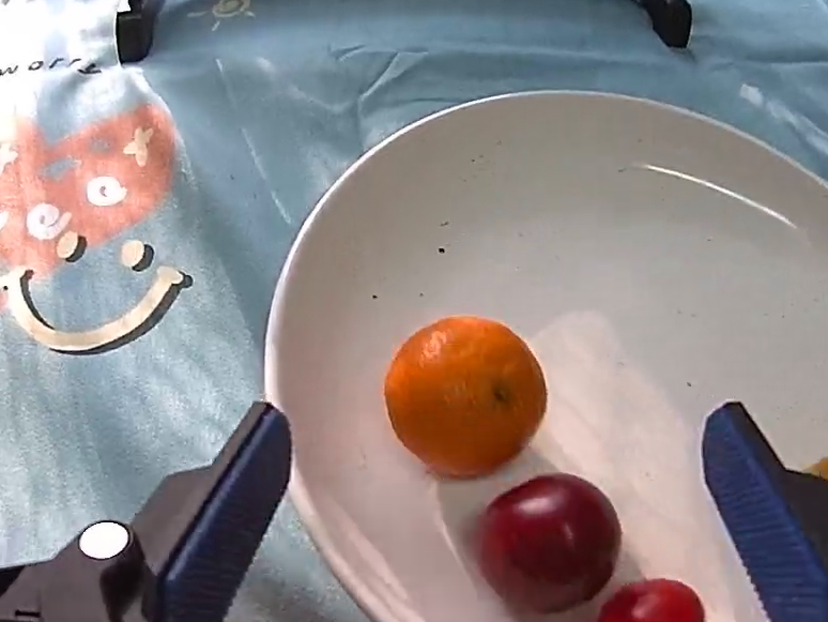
Between the small red tomato at <652, 621> and the orange fruit at <468, 394>, the tinier object in reality is the small red tomato.
In this shot, the vertical image direction of the small red tomato at <652, 621> with respect to the orange fruit at <468, 394> is down.
In the image, the orange fruit at <468, 394> is, relative to the small red tomato at <652, 621>, on the left.
